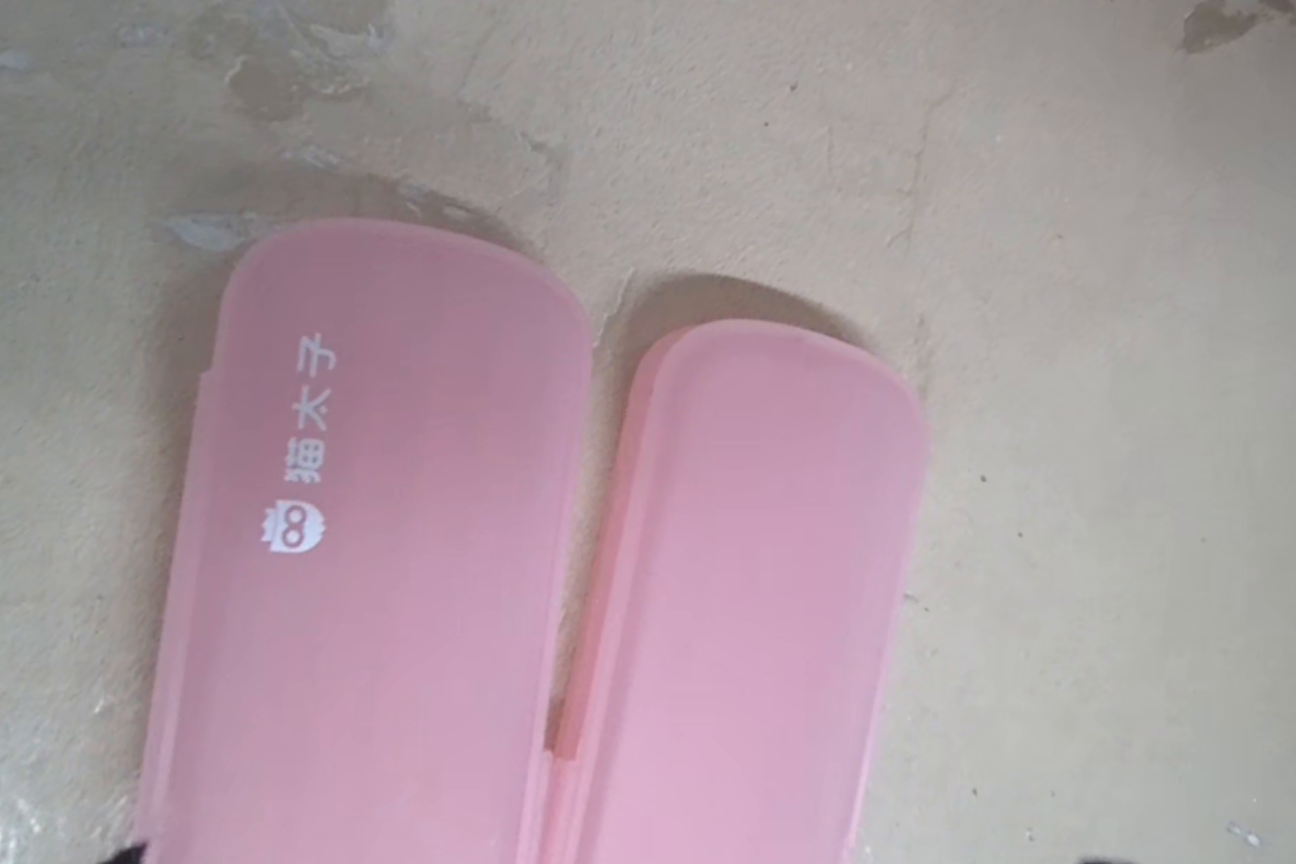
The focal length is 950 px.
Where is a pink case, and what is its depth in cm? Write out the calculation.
Pixel: (337, 807)
Edge pixels: (149, 719), (540, 767)
Apparent size = sqrt((540 - 149)**2 + (767 - 719)**2) = 394 px
Real size ~ 7.4 cm
Depth = focal length * real size / apparent size = 950 * 7.4 / 394 = 17.8 cm
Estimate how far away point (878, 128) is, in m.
0.242
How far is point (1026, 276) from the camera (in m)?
0.260
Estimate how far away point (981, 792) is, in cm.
25.4
